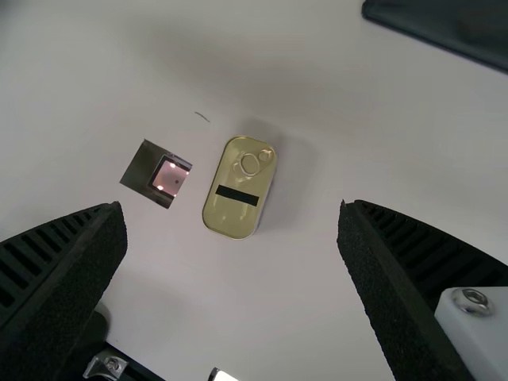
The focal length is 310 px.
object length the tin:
0.099m
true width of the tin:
0.055m
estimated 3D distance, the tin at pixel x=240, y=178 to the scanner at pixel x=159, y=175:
0.115m
